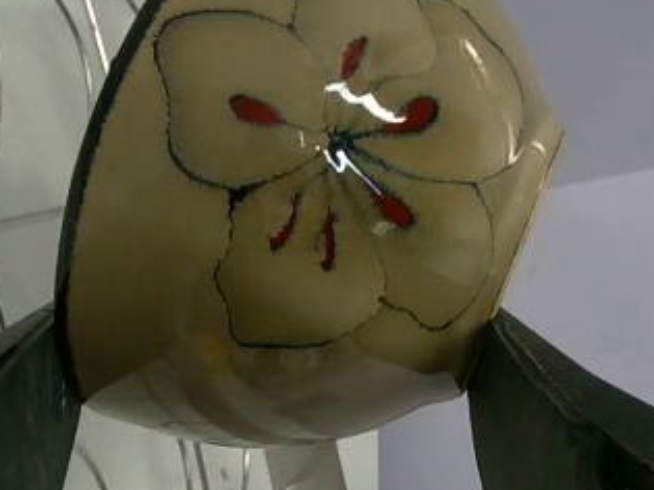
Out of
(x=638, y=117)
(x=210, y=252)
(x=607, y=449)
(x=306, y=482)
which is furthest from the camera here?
(x=638, y=117)

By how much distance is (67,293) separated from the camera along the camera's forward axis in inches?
4.49

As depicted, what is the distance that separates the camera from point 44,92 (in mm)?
291

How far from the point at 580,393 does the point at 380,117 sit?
0.045 meters

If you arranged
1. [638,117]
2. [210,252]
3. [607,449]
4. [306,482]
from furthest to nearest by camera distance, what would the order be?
1. [638,117]
2. [306,482]
3. [210,252]
4. [607,449]

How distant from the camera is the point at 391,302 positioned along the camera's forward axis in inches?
4.63

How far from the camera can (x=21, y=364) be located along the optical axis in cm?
11.4

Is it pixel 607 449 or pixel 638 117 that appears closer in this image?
pixel 607 449

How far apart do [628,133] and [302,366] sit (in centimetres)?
47.4

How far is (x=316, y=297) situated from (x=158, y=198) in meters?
0.025

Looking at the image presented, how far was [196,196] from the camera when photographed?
0.359 feet

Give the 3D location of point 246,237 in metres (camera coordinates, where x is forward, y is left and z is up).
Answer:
(0.111, 0.011, 0.001)

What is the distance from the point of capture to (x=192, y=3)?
11.0 centimetres

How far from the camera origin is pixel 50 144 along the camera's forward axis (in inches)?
11.46

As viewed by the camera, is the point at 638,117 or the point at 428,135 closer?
the point at 428,135

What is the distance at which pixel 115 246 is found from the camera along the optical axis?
110 mm

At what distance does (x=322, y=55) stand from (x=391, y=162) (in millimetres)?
18

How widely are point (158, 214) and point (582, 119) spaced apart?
461 mm

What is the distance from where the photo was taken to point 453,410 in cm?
56.5

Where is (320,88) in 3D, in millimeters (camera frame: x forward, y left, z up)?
(112, 1, 22)

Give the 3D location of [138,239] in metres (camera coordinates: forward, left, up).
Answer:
(0.110, 0.026, 0.001)

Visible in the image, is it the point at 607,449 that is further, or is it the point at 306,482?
the point at 306,482
